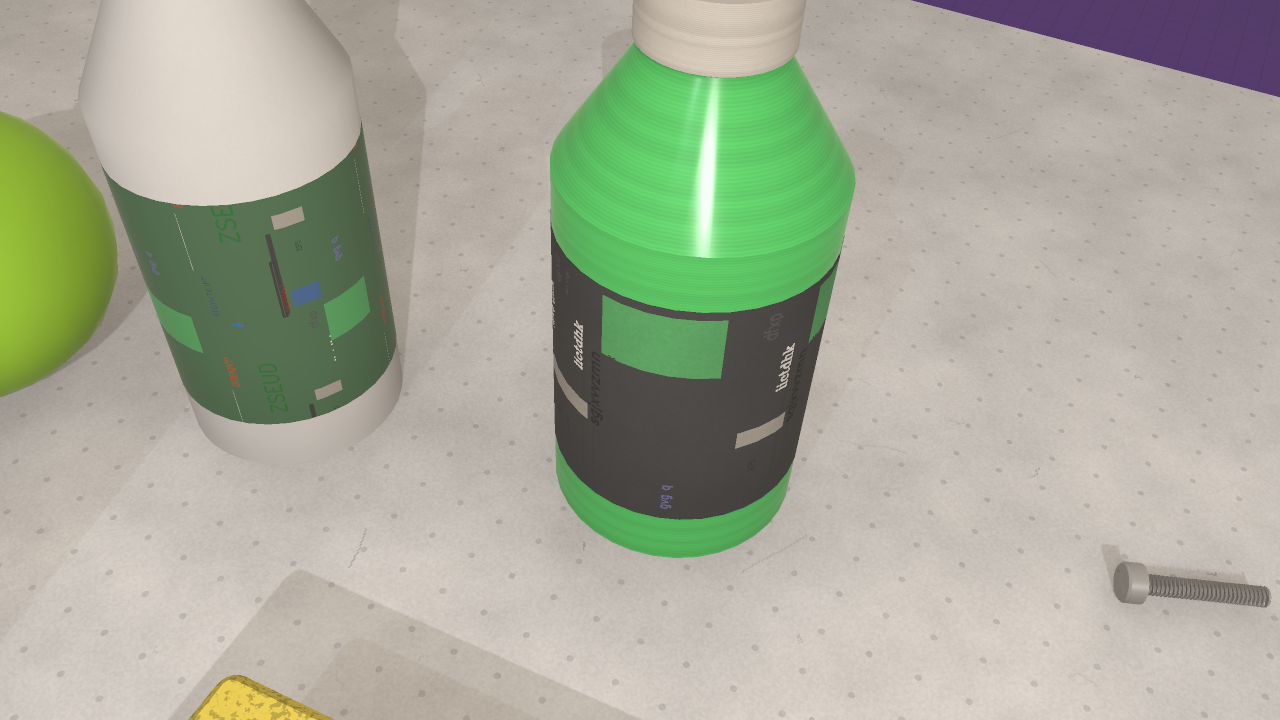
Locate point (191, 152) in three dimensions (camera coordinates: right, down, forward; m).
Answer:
(-0.085, -0.039, 0.198)

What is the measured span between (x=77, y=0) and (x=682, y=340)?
1.206 feet

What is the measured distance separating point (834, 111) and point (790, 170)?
8.84 inches

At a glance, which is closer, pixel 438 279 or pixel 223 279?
pixel 223 279

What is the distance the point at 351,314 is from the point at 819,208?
11.4 centimetres

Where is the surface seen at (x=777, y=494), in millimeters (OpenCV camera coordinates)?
(33, 32, 250)

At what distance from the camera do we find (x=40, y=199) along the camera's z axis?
244 millimetres

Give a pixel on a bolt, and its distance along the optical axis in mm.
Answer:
[1143,585], 237 mm

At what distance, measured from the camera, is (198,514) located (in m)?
0.250

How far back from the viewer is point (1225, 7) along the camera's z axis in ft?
6.774

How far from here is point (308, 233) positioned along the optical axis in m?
0.221

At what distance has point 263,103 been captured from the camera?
0.200m

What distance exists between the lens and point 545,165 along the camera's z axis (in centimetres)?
36.2

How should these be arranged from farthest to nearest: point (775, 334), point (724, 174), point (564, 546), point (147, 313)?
point (147, 313)
point (564, 546)
point (775, 334)
point (724, 174)

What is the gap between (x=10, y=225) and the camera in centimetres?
23.7

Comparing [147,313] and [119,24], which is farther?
[147,313]

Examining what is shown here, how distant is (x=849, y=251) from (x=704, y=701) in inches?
6.50

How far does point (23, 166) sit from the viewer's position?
0.244 m
